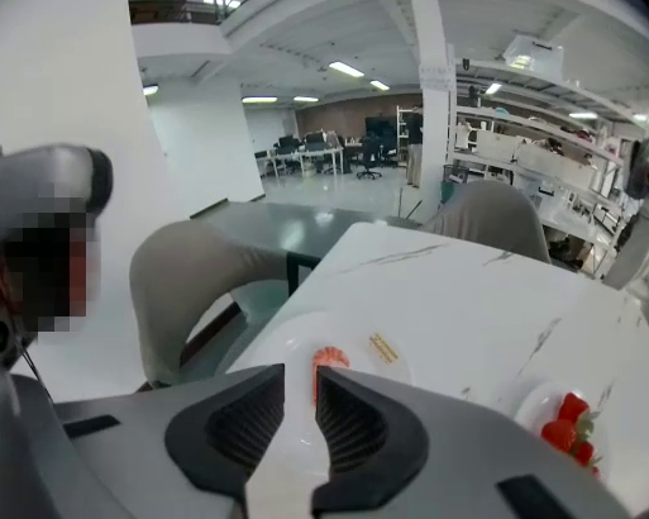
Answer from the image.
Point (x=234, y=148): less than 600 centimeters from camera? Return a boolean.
True
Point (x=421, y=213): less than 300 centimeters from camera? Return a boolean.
True
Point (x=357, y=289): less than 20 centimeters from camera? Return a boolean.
False
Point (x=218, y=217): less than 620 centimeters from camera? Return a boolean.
True
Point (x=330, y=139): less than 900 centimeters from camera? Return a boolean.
True
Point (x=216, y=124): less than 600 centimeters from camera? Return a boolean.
True
